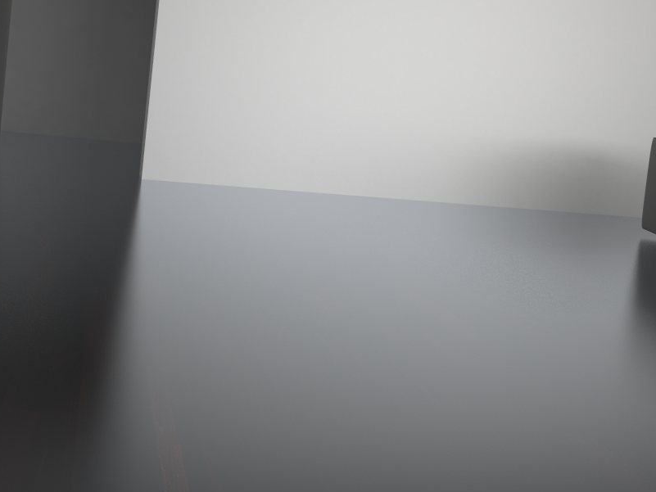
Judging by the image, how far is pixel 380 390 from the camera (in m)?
1.56

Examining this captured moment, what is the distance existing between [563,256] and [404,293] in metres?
1.48

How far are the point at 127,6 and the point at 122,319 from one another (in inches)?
292

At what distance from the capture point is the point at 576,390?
1.71 meters

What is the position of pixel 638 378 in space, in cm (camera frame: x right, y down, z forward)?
(76, 32, 184)

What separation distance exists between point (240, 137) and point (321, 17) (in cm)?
105

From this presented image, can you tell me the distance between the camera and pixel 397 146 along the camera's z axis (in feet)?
17.8

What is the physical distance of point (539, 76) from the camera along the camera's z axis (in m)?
5.66

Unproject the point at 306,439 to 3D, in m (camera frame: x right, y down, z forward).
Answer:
(-0.04, 0.33, 1.29)

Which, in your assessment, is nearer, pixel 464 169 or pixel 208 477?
pixel 208 477

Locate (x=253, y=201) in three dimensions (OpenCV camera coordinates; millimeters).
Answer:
(-453, -269, 4374)

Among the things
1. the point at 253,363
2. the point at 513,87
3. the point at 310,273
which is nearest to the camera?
the point at 253,363

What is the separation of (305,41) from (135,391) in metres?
4.04

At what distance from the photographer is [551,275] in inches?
121

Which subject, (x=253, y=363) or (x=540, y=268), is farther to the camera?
(x=540, y=268)

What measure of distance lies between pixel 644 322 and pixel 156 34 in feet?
11.8

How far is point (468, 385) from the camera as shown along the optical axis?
5.43ft

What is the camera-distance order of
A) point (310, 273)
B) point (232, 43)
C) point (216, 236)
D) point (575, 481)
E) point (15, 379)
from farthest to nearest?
point (232, 43)
point (216, 236)
point (310, 273)
point (15, 379)
point (575, 481)

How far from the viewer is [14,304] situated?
1846 millimetres

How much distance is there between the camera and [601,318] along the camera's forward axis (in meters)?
2.41

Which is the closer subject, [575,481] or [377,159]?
[575,481]

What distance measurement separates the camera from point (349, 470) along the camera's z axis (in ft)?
3.95

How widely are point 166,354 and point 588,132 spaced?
509cm
